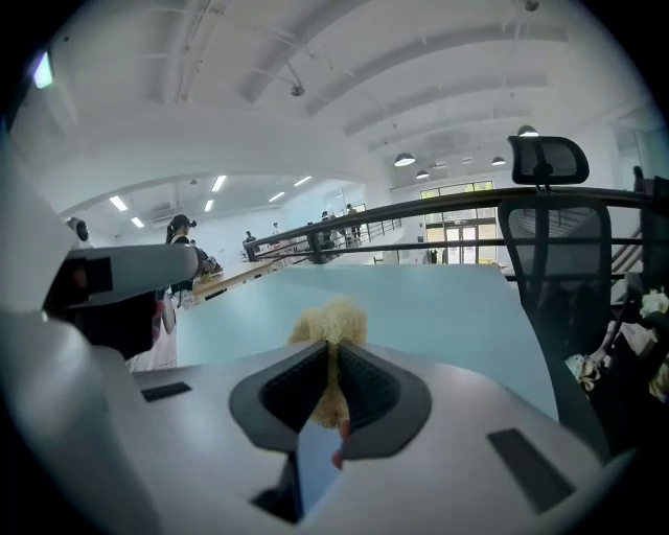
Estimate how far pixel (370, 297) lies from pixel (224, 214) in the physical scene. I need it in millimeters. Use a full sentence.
A straight line from pixel (224, 214) to pixel (370, 297) would be 6809 mm long.
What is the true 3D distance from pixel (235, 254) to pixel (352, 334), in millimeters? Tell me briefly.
The distance of pixel (235, 254) from pixel (352, 334) is about 6927 mm.
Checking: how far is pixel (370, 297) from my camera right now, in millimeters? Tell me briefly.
From the lens, pixel (370, 297) is about 461 mm away.
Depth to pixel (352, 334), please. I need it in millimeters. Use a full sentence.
The distance between the camera and pixel (352, 334) comes out to 106 mm.
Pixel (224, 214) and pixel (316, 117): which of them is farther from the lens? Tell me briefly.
For pixel (224, 214) versus pixel (316, 117), the deeper object is pixel (224, 214).
